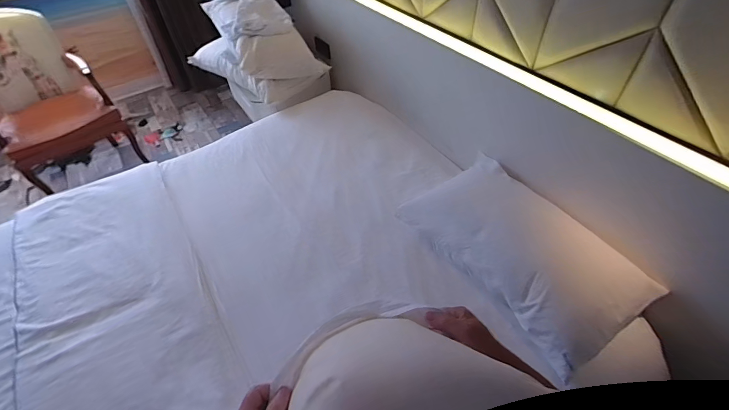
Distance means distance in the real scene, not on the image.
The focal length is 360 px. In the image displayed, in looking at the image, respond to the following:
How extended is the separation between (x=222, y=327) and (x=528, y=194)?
43.98 inches

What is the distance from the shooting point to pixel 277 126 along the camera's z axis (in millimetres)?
1934

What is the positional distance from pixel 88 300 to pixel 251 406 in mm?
1117

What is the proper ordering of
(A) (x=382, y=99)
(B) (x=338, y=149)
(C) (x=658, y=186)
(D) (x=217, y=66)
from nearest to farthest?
(C) (x=658, y=186), (B) (x=338, y=149), (A) (x=382, y=99), (D) (x=217, y=66)

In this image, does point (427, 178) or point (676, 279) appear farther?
point (427, 178)

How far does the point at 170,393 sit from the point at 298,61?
1.686 meters

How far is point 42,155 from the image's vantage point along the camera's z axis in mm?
2130

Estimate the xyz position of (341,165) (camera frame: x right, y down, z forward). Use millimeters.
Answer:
(-107, -183, 1655)

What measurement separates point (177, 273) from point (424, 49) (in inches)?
52.56

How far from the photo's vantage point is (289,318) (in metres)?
1.202

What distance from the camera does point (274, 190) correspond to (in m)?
1.567

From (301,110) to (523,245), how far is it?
4.794 feet

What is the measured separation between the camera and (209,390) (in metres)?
1.022

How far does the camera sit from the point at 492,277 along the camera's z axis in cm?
114.8

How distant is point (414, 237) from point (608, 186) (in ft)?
2.048

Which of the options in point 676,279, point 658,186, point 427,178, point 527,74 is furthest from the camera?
point 427,178

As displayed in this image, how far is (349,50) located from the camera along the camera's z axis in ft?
6.960

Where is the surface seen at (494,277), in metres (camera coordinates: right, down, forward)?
(0.416, 0.230, 1.143)

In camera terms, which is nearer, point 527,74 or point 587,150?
point 587,150

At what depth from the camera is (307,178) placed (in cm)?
161.2

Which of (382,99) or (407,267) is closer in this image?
(407,267)

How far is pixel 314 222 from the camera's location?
143.1cm

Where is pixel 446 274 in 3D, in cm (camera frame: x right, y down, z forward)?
(28.7, 24.4, 125.0)
